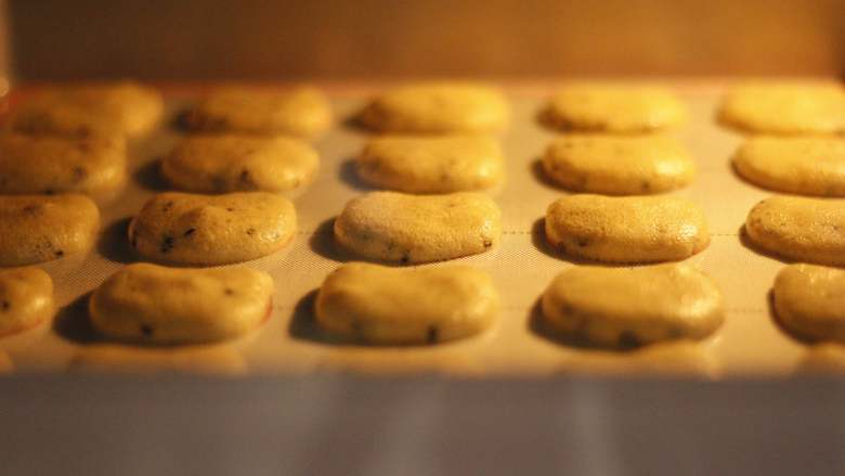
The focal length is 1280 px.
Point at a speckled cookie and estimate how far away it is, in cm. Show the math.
Position in the image: (402, 299)
Edges: (315, 306), (497, 304)
Apparent span = √((497 − 315)² + (306 − 304)²) = 182 px
True span ≈ 6.4 cm
Distance from the camera = focal length × true span / apparent span = 1280 × 6.4 / 182 = 45.0 cm
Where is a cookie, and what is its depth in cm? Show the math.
Position in the image: (180, 304)
Edges: (89, 308), (271, 297)
Apparent span = √((271 − 89)² + (308 − 297)²) = 182 px
True span ≈ 6.4 cm
Distance from the camera = focal length × true span / apparent span = 1280 × 6.4 / 182 = 45.0 cm
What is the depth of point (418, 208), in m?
0.51
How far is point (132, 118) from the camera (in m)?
0.59
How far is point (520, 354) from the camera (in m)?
0.44
